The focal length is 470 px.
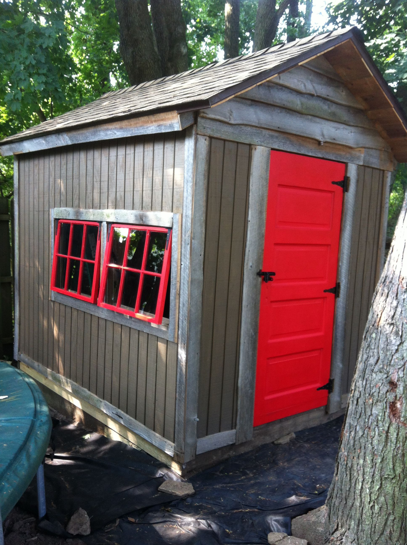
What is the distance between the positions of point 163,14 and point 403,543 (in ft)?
29.2

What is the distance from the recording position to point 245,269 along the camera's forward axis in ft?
12.5

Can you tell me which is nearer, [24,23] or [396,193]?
[24,23]

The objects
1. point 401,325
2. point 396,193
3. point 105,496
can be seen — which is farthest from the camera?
point 396,193

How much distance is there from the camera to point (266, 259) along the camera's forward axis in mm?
3947

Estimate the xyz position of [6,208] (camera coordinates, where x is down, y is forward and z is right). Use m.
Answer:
(-0.84, 6.21, -2.60)

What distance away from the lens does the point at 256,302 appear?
390cm

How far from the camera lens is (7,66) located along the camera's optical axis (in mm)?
7422

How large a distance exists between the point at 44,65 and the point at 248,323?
6.16 meters

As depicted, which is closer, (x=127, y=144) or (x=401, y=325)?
(x=401, y=325)

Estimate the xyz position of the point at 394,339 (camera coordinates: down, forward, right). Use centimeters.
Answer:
(33, 234, 95)

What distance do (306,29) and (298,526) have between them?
14.5m

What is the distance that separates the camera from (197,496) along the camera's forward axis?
338 centimetres

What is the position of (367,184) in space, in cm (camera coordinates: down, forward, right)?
(-88, 474, 165)

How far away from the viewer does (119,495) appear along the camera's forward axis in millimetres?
3385

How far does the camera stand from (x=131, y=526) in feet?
10.0

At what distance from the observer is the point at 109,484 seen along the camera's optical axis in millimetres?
3551

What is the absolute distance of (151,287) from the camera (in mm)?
3770

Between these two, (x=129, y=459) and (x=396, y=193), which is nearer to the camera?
(x=129, y=459)

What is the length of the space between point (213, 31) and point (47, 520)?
17.9m

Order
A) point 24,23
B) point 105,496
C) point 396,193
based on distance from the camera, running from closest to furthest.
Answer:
point 105,496, point 24,23, point 396,193

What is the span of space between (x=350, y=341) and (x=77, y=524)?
121 inches

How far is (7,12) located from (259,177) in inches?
266
